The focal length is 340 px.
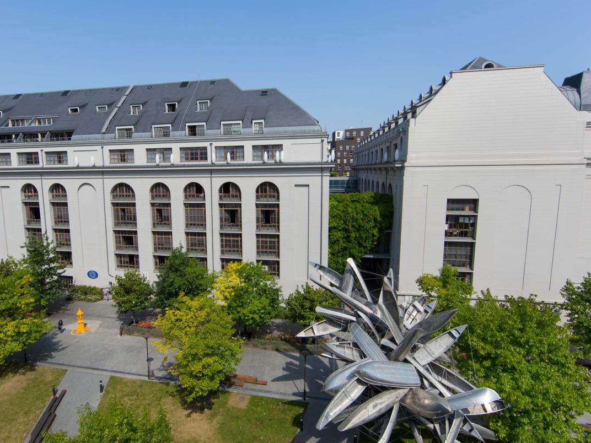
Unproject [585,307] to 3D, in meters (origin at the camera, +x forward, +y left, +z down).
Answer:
(32.38, -23.90, 7.17)

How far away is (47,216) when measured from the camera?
142 ft

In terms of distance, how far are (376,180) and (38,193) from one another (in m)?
51.1

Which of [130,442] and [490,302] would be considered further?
[490,302]

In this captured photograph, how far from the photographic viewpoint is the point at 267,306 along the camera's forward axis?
33328mm

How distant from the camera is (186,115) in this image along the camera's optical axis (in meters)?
42.9

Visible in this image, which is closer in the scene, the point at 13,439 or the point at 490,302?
the point at 13,439

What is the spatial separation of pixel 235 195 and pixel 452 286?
80.9ft

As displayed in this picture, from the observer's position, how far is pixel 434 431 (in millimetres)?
19147

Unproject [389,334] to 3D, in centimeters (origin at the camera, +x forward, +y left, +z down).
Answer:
(2079, -524, 651)

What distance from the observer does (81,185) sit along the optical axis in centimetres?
4236

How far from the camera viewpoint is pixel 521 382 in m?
20.0

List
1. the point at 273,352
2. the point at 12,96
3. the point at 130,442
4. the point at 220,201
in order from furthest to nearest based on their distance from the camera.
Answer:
the point at 12,96 → the point at 220,201 → the point at 273,352 → the point at 130,442

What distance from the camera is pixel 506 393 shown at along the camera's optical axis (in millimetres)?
19855

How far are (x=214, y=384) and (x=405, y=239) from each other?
26648 millimetres

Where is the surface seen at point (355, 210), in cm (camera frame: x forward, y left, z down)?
(4415, -717, -138)

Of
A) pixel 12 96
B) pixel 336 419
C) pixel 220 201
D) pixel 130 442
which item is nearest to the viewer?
pixel 130 442

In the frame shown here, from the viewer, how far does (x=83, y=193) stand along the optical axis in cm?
4254

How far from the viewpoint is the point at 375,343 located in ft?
60.9

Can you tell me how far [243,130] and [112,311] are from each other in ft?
91.1

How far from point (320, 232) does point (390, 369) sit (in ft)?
84.8

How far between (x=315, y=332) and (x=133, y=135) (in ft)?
116

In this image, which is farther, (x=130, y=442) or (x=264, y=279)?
(x=264, y=279)
